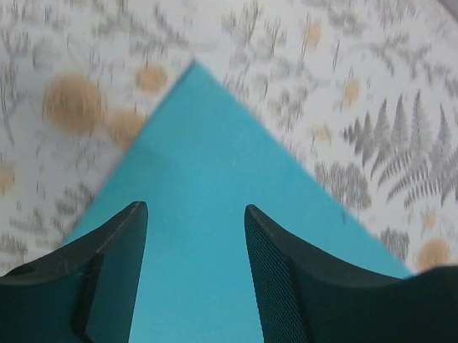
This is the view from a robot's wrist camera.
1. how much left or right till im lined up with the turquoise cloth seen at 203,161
Right by 0.7 cm.
